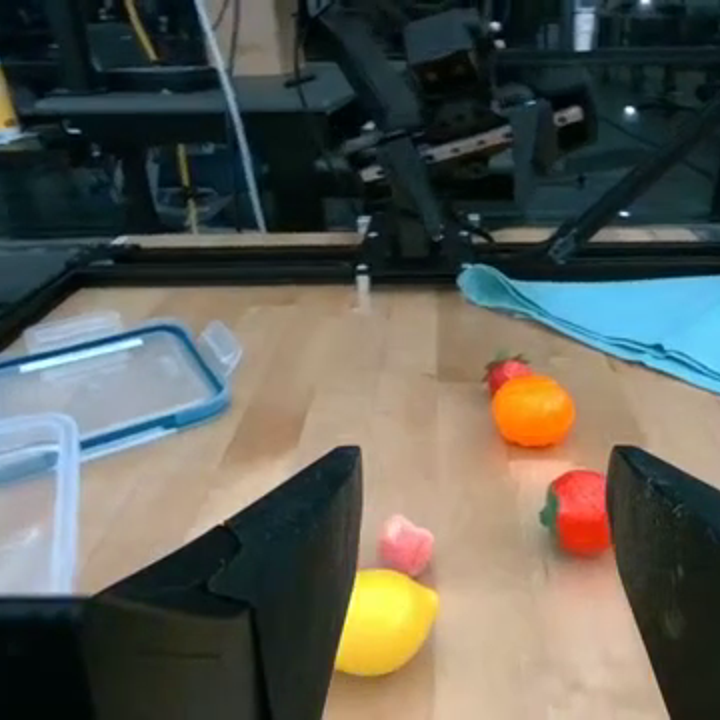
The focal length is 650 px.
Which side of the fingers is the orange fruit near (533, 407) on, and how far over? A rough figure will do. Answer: Right by 6 centimetres
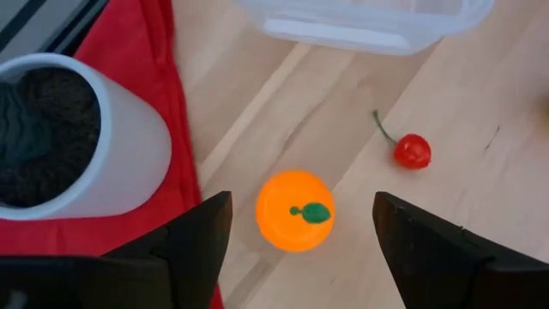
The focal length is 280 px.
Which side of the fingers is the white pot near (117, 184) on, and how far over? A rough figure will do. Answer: Left by 10 centimetres
